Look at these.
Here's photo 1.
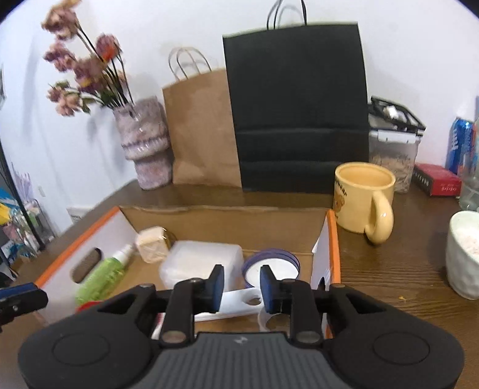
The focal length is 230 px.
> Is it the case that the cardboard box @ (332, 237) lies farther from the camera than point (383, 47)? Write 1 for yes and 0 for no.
0
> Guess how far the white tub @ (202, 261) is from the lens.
24.6 centimeters.
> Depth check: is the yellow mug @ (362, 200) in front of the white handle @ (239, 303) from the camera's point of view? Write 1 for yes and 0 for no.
0
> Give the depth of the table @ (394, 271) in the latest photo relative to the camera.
22.5 centimeters.
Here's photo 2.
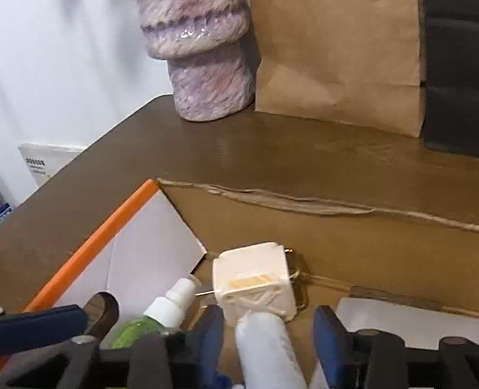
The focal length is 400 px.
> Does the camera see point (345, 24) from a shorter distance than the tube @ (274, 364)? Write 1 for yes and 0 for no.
0
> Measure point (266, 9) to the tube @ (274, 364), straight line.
39.3 centimeters.
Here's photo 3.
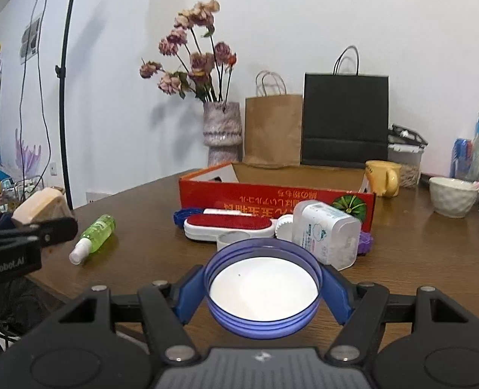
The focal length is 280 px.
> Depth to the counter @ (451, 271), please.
27.4 centimeters.
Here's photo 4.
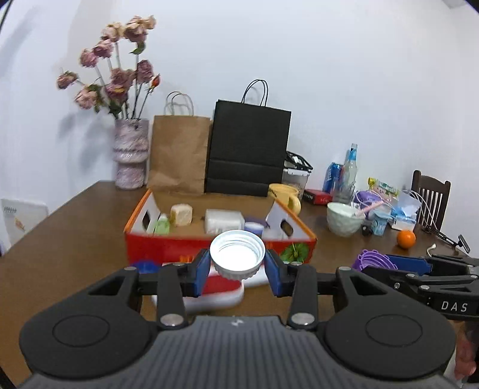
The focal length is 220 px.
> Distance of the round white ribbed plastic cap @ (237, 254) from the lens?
15.5 centimeters.
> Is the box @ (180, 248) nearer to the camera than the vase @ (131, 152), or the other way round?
The box.
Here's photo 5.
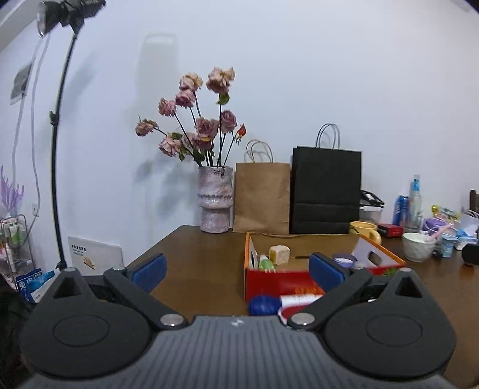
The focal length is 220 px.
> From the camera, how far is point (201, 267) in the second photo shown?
28.2 centimeters.
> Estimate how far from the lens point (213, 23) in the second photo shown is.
42.7 centimeters.
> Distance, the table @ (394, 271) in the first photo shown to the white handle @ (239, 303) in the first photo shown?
19.7 centimeters.
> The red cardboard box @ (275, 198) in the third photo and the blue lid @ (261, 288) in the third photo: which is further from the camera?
The red cardboard box.
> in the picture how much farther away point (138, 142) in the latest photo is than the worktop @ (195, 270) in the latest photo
40.7 centimeters.
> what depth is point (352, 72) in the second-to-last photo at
77.2 centimeters.
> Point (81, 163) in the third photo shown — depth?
141.9 centimeters.
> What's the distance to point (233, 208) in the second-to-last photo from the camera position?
57.4 centimeters.
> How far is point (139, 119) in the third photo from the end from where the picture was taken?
118.3 centimeters.
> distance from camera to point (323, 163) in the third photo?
80.2 centimeters.
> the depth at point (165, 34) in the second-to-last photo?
64.2 centimeters.
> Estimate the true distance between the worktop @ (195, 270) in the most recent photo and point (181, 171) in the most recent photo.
51.4 centimeters.
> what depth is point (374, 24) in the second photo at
34.7 centimeters.
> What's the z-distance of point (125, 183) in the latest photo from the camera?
95.0 centimeters.
